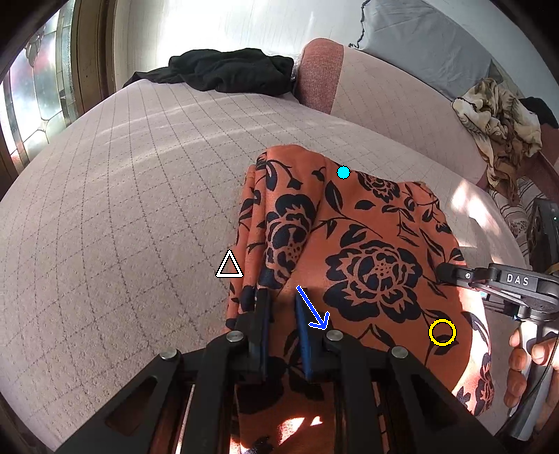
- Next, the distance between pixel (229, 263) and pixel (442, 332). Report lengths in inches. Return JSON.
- {"value_in": 6.5}
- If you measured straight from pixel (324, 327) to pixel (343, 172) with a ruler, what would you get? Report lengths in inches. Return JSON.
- {"value_in": 5.6}
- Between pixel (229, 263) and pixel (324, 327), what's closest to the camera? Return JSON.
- {"value": "pixel (324, 327)"}
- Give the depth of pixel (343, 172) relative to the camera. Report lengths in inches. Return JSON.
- {"value_in": 7.2}
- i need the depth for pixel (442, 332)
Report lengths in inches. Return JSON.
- {"value_in": 4.2}
